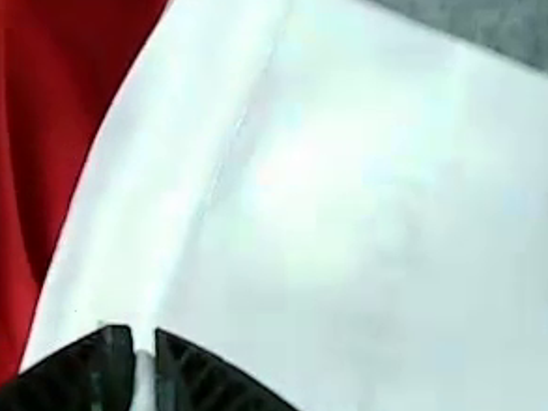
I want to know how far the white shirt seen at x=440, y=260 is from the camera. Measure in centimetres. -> 19.5 centimetres
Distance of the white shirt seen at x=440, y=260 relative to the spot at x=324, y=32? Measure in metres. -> 0.058 metres
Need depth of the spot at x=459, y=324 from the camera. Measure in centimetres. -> 19.2 centimetres
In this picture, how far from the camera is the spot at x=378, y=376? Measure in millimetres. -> 179 millimetres
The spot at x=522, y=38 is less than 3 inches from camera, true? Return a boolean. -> false
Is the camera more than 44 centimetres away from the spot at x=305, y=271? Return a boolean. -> false
